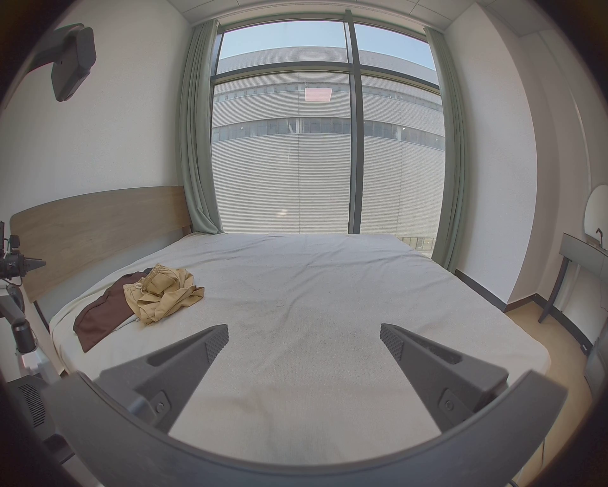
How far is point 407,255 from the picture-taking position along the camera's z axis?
0.93m

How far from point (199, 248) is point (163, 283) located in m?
0.63

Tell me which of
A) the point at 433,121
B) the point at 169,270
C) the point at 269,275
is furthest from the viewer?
the point at 433,121

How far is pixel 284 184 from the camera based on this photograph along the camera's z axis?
1476mm

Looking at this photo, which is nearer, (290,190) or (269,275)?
(269,275)

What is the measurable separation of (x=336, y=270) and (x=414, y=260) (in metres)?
0.51

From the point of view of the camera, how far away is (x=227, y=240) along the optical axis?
1.23 metres

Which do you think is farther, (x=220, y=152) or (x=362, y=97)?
(x=220, y=152)

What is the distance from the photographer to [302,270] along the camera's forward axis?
771 millimetres

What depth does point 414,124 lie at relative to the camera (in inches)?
45.09

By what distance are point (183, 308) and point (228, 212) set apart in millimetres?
1231

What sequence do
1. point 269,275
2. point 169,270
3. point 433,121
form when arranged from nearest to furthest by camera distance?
point 169,270 → point 269,275 → point 433,121

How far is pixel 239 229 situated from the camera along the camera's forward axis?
158.4cm

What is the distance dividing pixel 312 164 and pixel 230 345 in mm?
1472

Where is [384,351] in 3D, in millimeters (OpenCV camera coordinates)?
(200, 263, 331)

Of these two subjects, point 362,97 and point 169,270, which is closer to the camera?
point 169,270

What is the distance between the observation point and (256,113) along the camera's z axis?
49.74 inches

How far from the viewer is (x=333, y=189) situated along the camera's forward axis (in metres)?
1.48

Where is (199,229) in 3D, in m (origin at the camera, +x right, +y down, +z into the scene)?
(-0.982, -0.134, 1.393)

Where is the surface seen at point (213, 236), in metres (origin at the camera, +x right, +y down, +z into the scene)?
(-0.798, -0.067, 1.351)

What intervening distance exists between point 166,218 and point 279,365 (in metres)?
1.45

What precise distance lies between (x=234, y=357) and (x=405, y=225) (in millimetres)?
1671

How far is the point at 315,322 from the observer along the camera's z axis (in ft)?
1.48
